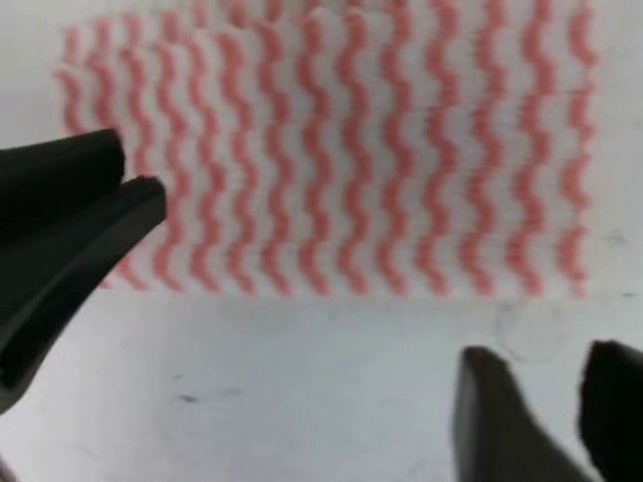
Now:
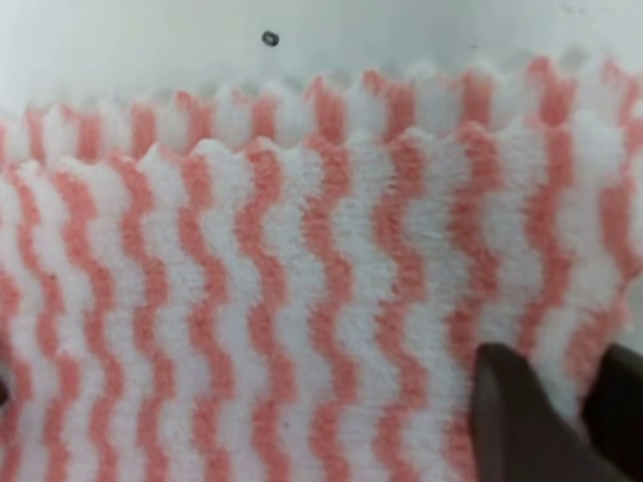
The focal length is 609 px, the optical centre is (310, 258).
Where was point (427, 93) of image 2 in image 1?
out of view
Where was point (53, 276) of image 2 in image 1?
[212, 110]
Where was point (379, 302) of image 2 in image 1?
[428, 118]
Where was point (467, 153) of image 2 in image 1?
[487, 15]
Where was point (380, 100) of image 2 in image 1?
out of view
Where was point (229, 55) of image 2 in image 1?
out of view
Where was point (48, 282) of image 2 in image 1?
[208, 115]
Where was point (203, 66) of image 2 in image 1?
out of view
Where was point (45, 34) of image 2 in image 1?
out of view
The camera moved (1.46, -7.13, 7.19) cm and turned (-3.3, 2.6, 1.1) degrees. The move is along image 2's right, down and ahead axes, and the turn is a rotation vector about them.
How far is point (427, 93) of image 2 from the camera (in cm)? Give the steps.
In image 1: out of view, so can't triangulate
Depth by eye ≈ 12.4 cm
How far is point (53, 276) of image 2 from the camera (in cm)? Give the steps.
In image 1: (212, 110)
Lens distortion: small
With the camera's turn undone = (212, 110) rotated by (3.3, -2.6, -1.1) degrees = (178, 73)
Parallax in y = 73 − 276 = -203 px
Pixels from centre = 73 − 258 = -185 px
Depth = (focal length × move down − pixels from centre × move ahead) ÷ parallax = (609 × (-7.13) − (-185) × 7.19) ÷ (-203) = (-4342.17 − (-1330.15)) ÷ (-203) = -3012.02 ÷ (-203) = 14.8 cm
